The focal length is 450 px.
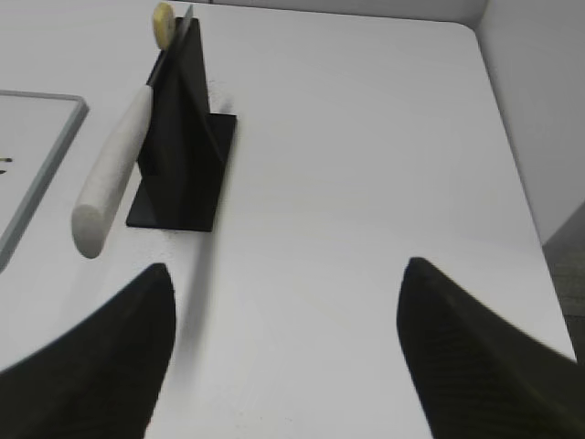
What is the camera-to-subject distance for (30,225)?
42.0 cm

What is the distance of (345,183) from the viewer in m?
0.46

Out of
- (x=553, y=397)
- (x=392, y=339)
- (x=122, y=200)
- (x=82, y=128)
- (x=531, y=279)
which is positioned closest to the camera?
(x=553, y=397)

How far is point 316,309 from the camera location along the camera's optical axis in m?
0.38

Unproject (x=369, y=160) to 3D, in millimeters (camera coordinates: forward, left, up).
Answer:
(479, -81, 45)

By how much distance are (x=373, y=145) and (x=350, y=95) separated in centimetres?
8.4

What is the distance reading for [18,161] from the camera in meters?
0.46

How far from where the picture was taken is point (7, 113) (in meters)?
0.50

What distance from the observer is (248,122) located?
1.671 ft

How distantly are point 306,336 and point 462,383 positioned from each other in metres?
0.29

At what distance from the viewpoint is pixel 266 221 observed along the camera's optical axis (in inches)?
16.90

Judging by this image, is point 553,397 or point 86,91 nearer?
point 553,397

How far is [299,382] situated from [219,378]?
0.06 metres

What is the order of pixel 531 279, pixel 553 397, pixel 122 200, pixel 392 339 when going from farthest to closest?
1. pixel 122 200
2. pixel 531 279
3. pixel 392 339
4. pixel 553 397

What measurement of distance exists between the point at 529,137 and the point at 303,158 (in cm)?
23.4

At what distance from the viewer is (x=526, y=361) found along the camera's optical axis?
0.240 feet

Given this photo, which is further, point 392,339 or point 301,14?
point 301,14

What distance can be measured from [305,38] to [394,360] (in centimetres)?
43.0

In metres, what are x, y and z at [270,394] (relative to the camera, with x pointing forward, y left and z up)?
(0.337, 0.018, -0.143)

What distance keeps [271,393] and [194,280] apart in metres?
0.12

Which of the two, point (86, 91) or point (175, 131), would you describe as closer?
point (175, 131)

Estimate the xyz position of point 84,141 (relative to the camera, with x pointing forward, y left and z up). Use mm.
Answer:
(485, 225, 66)

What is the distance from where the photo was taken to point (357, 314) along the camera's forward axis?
1.238 feet
